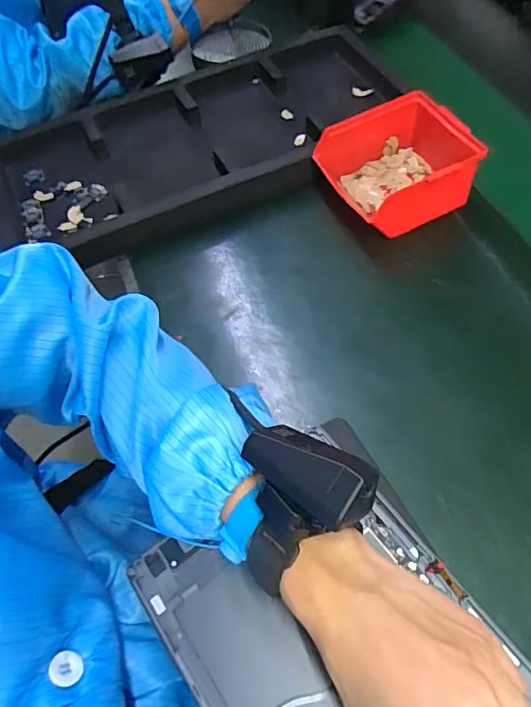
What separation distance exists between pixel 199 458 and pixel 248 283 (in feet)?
0.782

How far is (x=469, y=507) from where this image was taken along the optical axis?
0.352 meters

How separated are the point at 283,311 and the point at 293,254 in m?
0.066

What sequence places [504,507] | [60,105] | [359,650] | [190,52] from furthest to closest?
1. [190,52]
2. [60,105]
3. [504,507]
4. [359,650]

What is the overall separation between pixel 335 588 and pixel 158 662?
0.702 feet

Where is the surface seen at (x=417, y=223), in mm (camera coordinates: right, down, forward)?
(159, -132, 493)

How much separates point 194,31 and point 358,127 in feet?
0.995

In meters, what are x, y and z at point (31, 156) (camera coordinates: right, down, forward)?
(-0.267, -0.227, 0.593)

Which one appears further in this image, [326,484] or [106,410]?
[106,410]

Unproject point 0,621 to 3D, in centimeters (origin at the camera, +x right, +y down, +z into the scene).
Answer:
(-13.9, 14.2, 26.2)

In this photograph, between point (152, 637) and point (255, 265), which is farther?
point (255, 265)

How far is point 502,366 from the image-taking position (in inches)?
16.19

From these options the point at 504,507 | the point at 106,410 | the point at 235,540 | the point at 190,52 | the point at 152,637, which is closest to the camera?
the point at 235,540

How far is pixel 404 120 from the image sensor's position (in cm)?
52.2

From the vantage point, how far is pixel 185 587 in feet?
1.047

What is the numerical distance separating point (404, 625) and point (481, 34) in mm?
868

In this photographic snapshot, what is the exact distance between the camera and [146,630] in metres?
0.390

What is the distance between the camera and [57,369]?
1.069 ft

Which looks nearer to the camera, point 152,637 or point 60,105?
point 152,637

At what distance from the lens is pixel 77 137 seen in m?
0.588

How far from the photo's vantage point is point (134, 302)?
339mm

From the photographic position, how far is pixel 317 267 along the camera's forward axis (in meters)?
0.484

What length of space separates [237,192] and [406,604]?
0.427 metres
